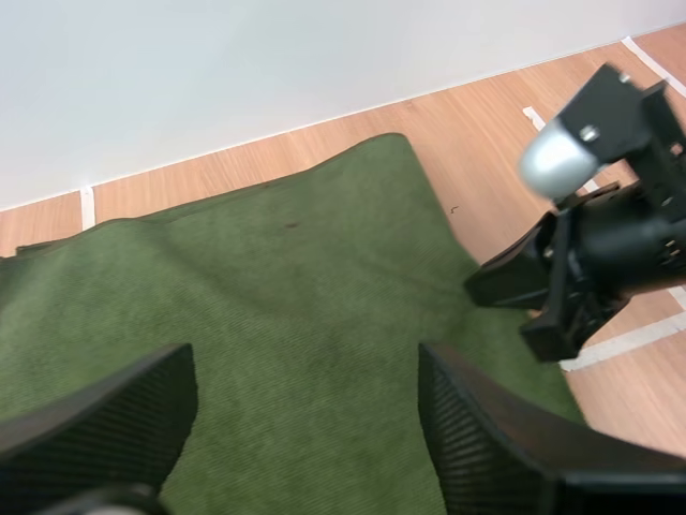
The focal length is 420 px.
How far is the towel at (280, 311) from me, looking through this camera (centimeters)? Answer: 32.5 centimeters, roughly.
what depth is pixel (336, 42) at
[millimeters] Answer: Pixel (336, 42) sits about 363 millimeters away.
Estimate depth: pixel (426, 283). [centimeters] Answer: Maybe 33.0 centimeters.
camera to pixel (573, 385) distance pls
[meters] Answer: Approximately 0.292 meters.
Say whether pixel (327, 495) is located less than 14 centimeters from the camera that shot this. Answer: no
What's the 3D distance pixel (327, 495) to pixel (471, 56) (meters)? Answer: My estimate is 0.416 meters.
